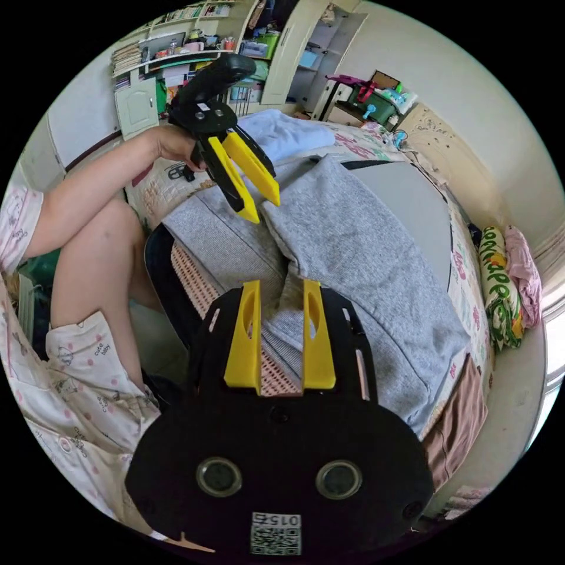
Estimate the distance between the camera and pixel column 347, row 418.
=> 4.3 cm
Tell me how far into the scene pixel column 246, row 422 sits, measured from the camera.
=> 4.2 cm
Pixel column 246, row 422 to pixel column 228, row 418, how far?
=> 0.6 cm
Estimate the distance between the camera and pixel column 291, row 424.
=> 4.2 cm
Let me check the distance from pixel column 347, row 418 to pixel column 252, row 429.
=> 3.1 cm
